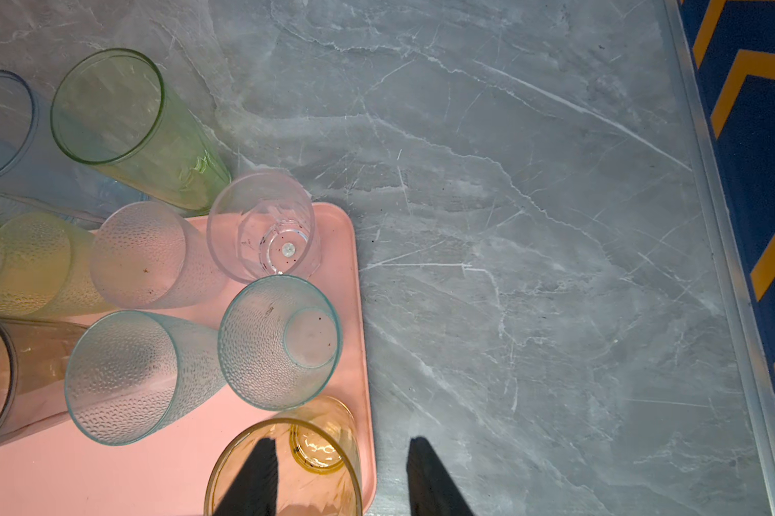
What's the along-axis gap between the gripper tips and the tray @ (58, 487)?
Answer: 13.8 cm
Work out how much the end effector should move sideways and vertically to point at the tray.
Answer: 27.9 cm left; 23.8 cm down
